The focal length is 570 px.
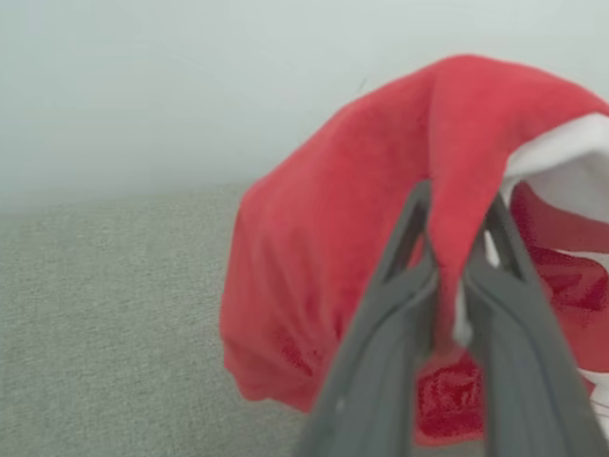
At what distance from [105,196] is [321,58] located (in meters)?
0.234

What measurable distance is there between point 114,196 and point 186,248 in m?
0.229

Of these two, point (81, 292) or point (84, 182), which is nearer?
point (81, 292)

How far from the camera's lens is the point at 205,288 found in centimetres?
33.6

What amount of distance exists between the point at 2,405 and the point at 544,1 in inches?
22.72

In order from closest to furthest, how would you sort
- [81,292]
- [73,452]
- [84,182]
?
[73,452]
[81,292]
[84,182]

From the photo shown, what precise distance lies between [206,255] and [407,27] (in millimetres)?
318

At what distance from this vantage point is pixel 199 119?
1.778 feet

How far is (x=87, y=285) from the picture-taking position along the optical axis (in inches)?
13.43

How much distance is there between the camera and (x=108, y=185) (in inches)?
22.12

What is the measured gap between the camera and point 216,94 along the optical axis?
20.90 inches

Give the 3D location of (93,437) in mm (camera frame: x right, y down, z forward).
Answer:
(-83, 84, 268)

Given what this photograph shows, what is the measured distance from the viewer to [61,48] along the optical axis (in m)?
0.473

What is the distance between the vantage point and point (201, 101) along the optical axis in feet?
1.741

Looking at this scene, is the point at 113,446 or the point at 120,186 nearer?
the point at 113,446

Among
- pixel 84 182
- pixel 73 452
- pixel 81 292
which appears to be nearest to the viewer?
pixel 73 452

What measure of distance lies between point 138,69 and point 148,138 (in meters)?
0.066

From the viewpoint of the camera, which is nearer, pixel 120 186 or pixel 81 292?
pixel 81 292

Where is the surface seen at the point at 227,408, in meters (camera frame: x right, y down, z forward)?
(-0.032, 0.079, 0.276)

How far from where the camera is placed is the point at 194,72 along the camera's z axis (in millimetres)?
512

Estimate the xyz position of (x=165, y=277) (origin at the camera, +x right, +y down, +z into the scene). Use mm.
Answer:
(-74, 25, 346)

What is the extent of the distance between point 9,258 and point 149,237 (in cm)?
7.2

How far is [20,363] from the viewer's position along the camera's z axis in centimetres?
29.8
